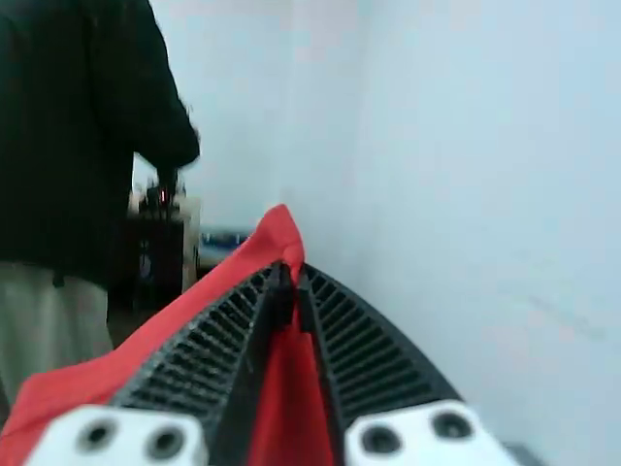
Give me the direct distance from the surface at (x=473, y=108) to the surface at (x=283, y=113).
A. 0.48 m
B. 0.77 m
B. 0.77 m
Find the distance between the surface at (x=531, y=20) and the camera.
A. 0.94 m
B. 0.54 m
B. 0.54 m
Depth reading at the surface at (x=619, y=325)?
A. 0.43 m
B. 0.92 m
A. 0.43 m
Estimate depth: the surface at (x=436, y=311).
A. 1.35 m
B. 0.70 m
B. 0.70 m
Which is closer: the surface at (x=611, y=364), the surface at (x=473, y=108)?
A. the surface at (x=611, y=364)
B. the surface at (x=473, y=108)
A. the surface at (x=611, y=364)
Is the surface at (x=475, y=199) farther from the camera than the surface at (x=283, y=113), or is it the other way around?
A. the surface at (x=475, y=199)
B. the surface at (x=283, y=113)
B. the surface at (x=283, y=113)
